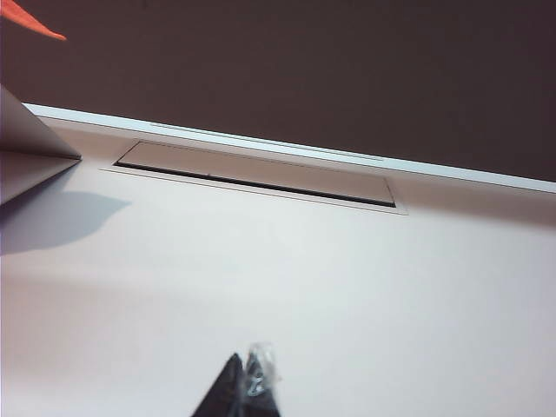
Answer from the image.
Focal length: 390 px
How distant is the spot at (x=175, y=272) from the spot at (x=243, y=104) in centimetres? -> 32.1 cm.
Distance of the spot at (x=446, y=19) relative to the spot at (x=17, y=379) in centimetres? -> 58.2 cm.
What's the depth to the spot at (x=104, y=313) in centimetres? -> 29.7 cm.
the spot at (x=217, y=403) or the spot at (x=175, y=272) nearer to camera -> The spot at (x=217, y=403).
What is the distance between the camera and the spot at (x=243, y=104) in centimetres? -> 58.8 cm.
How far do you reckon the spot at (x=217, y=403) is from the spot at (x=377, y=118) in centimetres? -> 55.7 cm.
